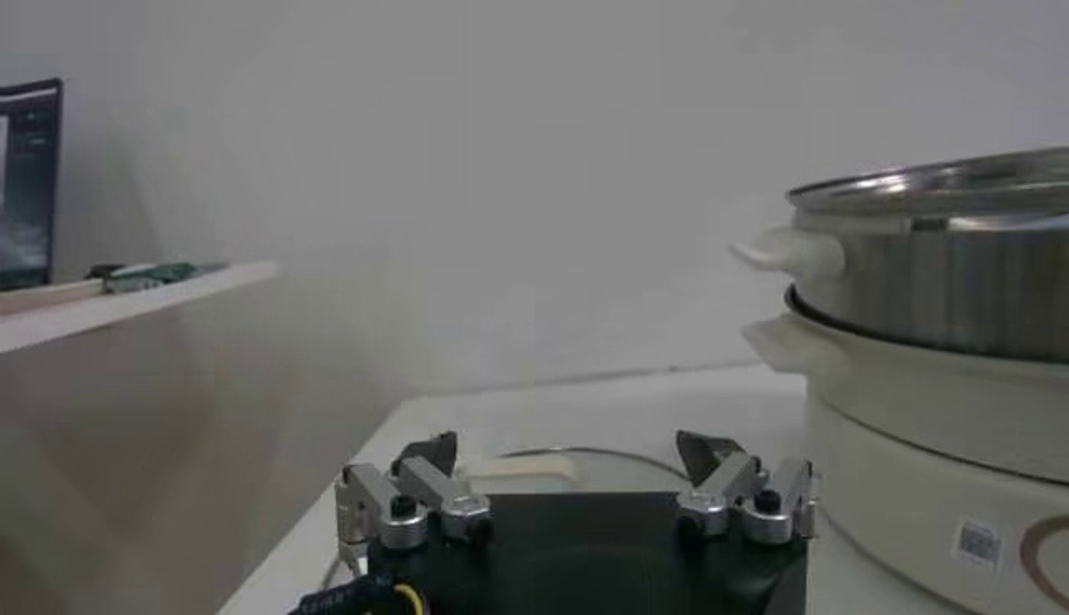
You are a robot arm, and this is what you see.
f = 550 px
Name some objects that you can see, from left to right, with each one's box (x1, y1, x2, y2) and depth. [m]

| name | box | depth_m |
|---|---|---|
| white wall shelf | [0, 261, 277, 353] | 0.345 |
| black laptop | [0, 80, 62, 291] | 0.632 |
| stainless steel steamer pot | [732, 147, 1069, 363] | 0.232 |
| white electric cooker | [732, 149, 1069, 615] | 0.255 |

